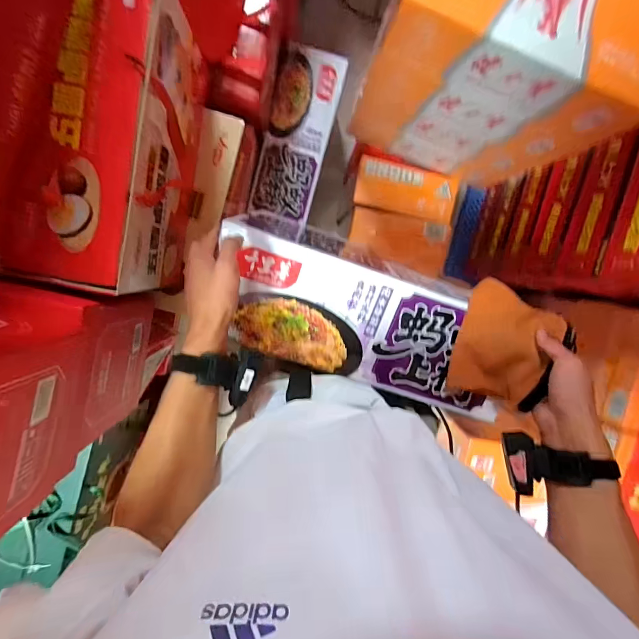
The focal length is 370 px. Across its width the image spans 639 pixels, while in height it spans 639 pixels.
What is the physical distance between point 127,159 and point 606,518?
675 millimetres

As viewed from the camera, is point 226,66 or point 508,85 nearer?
point 508,85

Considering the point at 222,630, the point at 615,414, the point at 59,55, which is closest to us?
the point at 222,630

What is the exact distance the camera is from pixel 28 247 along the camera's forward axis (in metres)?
0.491

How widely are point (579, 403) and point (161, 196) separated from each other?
650 millimetres

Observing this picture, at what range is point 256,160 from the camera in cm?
102.7

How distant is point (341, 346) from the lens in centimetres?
55.4

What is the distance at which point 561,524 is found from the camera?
0.406 metres

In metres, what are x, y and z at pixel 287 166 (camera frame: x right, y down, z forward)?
(-0.088, -0.427, 1.036)

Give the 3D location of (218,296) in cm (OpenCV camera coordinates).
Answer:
(-11.4, -2.6, 41.9)

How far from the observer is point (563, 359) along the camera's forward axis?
450 mm

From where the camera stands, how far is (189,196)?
2.373 feet

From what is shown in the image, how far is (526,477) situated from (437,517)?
0.196 m

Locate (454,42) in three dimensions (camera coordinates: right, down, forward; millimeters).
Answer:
(188, -388, 519)

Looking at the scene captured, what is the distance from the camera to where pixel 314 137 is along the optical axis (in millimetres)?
1026

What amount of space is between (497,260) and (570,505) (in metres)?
0.912

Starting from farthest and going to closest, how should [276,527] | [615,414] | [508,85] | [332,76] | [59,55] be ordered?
[332,76] → [615,414] → [508,85] → [59,55] → [276,527]

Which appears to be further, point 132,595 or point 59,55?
point 59,55

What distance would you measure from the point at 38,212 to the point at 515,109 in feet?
2.402

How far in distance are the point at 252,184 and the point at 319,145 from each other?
0.710ft

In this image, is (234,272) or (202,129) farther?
(202,129)

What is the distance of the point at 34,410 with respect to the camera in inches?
14.49

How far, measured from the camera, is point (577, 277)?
2.831 ft
